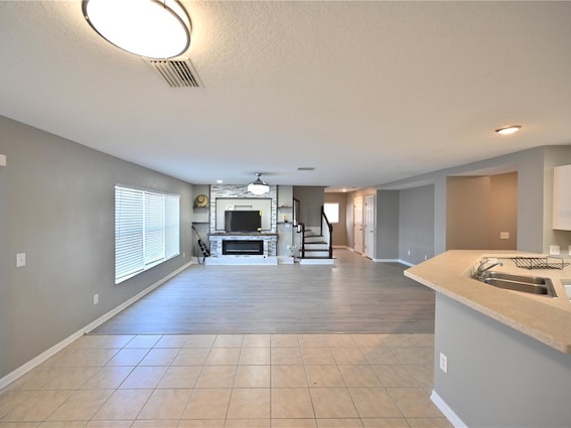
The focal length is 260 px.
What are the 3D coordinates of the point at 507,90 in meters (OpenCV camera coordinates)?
(1.44, -0.81, 1.77)

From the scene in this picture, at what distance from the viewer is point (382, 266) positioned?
24.7 ft

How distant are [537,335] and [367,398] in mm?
1508

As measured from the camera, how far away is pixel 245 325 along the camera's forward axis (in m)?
3.48

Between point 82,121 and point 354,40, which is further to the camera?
point 82,121

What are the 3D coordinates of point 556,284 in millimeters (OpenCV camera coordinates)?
(2430, 635, 2467)

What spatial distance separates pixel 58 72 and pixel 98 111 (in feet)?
2.15

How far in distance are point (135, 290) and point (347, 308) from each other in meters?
3.63

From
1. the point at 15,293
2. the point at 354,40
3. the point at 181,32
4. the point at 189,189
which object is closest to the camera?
the point at 181,32

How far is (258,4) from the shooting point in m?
1.02

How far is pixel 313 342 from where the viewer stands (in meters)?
3.07

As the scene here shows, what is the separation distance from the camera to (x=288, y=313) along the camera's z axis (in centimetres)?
395

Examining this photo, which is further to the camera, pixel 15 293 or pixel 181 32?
pixel 15 293

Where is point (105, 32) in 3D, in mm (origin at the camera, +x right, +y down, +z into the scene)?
(-685, -688, 943)

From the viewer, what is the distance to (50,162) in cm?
264

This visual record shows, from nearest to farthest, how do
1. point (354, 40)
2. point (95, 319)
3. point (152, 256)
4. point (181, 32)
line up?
1. point (181, 32)
2. point (354, 40)
3. point (95, 319)
4. point (152, 256)

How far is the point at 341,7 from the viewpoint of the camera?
1047mm

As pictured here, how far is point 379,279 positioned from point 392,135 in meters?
4.15

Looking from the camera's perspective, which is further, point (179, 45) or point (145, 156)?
point (145, 156)

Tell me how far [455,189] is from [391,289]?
2.31 m

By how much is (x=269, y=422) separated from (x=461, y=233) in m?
5.00

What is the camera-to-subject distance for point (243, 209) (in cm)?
797

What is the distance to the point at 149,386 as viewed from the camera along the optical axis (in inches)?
88.2
